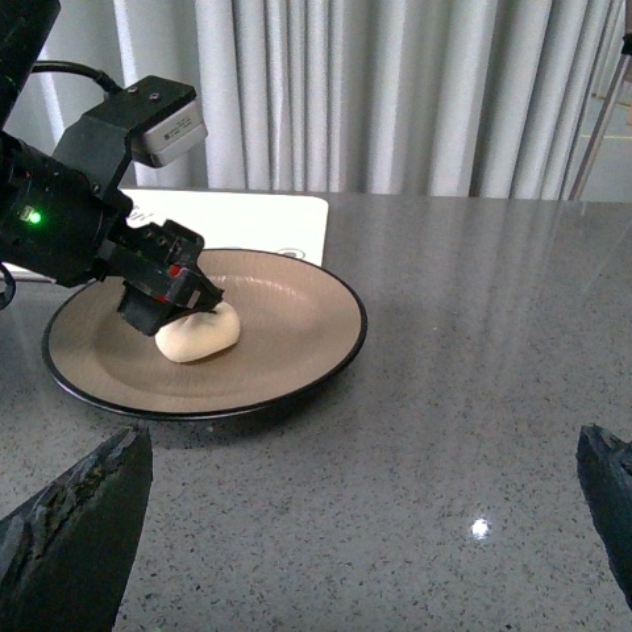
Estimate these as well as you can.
**Robot, how far are your fingertips from the plate at x=286, y=331?**
29.5 centimetres.

